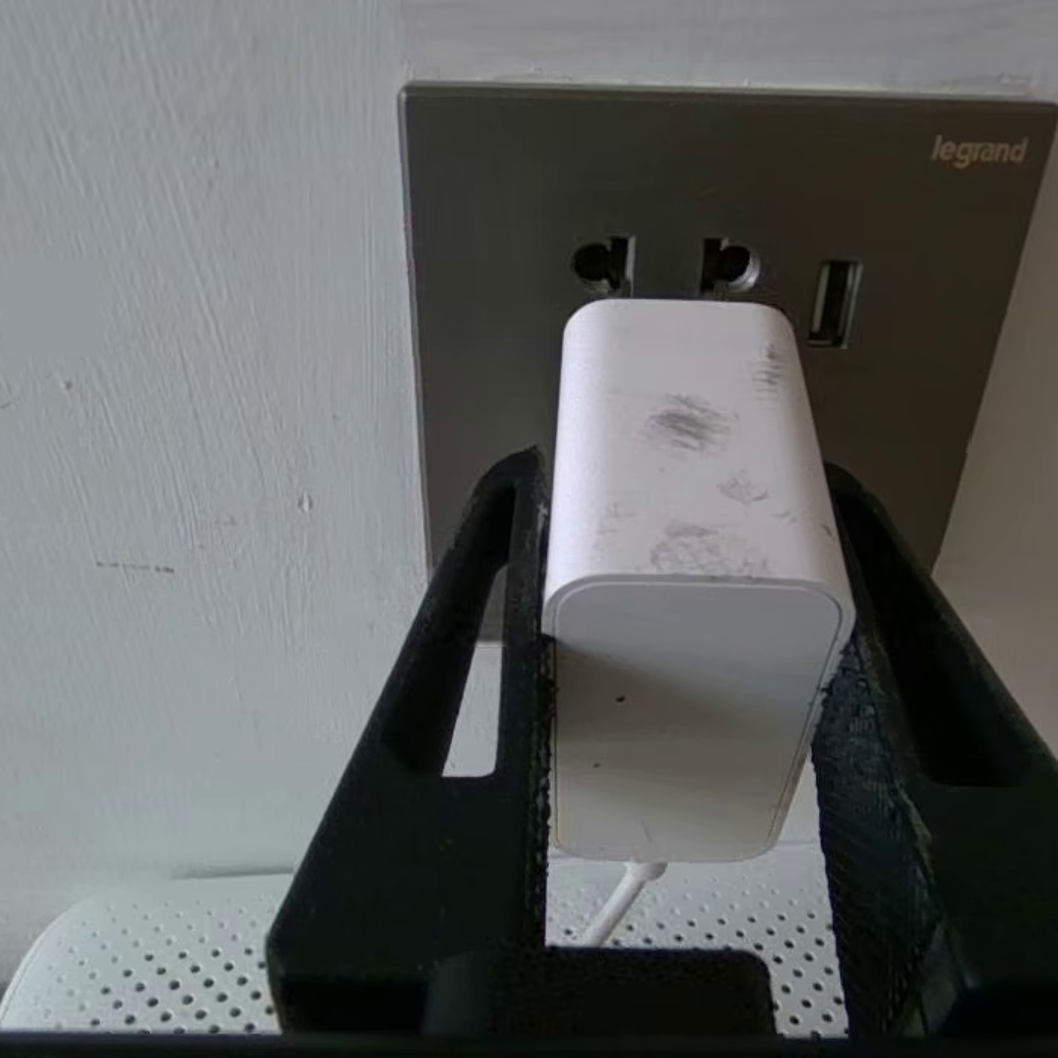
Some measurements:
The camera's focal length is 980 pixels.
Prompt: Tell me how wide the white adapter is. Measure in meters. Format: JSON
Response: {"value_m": 0.030}

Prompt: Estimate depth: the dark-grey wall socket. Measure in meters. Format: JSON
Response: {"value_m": 0.140}

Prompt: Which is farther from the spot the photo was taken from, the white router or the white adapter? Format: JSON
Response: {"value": "white router"}

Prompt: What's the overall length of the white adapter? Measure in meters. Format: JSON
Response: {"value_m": 0.072}

